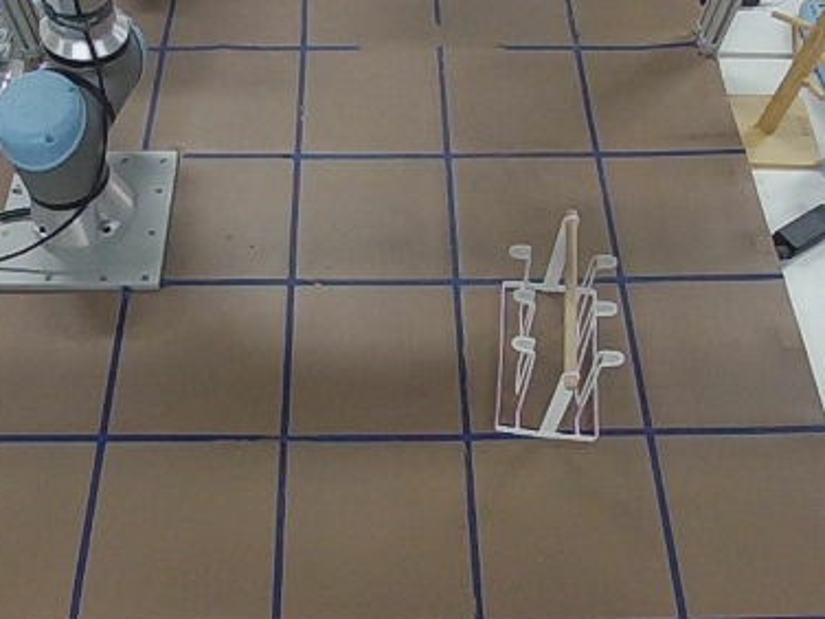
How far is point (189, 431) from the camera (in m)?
1.068
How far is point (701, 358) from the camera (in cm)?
111.5
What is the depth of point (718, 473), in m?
1.031
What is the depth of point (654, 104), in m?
1.353
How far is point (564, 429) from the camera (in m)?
1.062
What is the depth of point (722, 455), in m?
1.043
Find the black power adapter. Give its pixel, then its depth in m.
(821, 220), 1.303 m
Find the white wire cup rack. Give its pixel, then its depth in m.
(549, 339), 1.124 m
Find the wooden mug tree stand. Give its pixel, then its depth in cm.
(784, 124), 139.9 cm
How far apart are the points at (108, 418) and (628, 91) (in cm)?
98.1
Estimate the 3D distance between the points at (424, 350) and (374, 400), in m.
0.103
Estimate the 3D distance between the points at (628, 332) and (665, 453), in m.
0.180
